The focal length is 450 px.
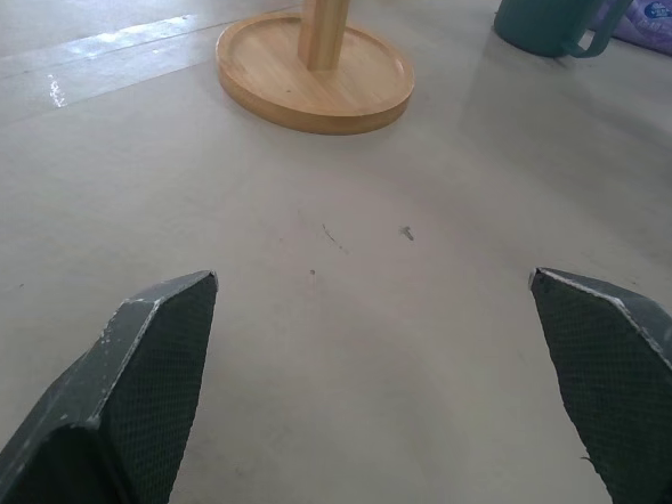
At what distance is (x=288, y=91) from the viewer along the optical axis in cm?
24.3

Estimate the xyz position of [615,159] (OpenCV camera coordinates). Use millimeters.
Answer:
(170, -57, 276)

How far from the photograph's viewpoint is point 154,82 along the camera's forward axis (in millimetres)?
241

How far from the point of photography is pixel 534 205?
9.04 inches

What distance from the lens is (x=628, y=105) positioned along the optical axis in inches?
13.03

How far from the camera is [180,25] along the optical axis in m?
0.291

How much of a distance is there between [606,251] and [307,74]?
0.183 meters

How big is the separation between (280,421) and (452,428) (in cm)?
5.2

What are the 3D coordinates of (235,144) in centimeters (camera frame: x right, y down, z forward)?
(-4.8, -5.2, 21.9)

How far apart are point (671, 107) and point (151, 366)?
0.411 m

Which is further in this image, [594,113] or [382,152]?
[594,113]

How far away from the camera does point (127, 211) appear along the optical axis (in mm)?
175

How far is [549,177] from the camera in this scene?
0.819 feet

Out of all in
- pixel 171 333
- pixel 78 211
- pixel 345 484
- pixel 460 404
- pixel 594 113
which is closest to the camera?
pixel 171 333

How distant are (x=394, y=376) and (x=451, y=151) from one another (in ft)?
0.487

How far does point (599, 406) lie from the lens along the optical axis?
7.6 centimetres

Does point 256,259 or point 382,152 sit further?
point 382,152

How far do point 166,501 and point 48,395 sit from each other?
0.084 ft

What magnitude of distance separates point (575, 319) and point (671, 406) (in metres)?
0.024

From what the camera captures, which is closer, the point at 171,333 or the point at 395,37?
the point at 171,333

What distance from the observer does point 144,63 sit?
25.3cm

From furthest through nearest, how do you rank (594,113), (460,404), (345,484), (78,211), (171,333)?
(594,113) → (78,211) → (460,404) → (345,484) → (171,333)

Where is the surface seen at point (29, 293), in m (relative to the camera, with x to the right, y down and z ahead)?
(-0.099, 0.013, 0.144)
